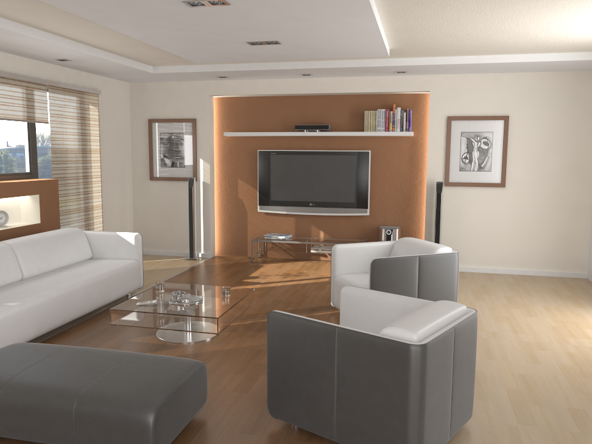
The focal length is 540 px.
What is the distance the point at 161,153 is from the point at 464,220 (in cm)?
431

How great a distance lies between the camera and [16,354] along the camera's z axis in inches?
123

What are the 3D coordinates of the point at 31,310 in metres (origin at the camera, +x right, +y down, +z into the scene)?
(-2.02, 0.68, 4.14)

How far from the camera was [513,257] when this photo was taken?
688cm

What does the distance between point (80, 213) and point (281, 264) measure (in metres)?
2.68

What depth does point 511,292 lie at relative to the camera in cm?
600

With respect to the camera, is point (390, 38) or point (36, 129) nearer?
point (390, 38)

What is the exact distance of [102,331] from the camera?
4.58m

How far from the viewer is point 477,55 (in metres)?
5.95

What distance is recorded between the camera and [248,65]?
655 cm

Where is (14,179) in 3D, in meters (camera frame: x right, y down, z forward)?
(-3.11, -0.47, 5.96)

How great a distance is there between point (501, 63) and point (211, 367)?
4.53 meters

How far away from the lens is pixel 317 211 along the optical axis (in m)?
7.57

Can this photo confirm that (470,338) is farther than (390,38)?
No

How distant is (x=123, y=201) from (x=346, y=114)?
341 centimetres

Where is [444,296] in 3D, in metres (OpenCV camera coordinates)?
(1.29, 0.65, 4.72)

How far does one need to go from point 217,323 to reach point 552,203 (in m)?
4.72

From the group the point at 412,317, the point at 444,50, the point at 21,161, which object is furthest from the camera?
the point at 21,161

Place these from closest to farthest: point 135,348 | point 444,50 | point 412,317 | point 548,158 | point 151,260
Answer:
point 412,317 → point 135,348 → point 444,50 → point 548,158 → point 151,260

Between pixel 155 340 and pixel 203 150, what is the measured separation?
3.84 metres

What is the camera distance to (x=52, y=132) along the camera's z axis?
6.20 metres

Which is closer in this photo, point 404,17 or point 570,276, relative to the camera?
point 404,17

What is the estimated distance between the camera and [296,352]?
2.86 metres
